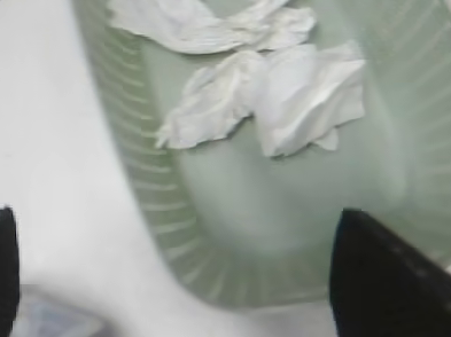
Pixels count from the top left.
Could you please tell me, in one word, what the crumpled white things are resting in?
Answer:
Basket
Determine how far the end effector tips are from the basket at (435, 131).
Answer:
8.3 inches.
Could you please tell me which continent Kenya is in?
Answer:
Kenya is in Africa.
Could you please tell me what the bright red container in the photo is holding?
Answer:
The container is actually pale green rather than red, and it holds crumpled white pieces that look like tissue.
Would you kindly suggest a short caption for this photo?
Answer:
Crumpled white tissues from above
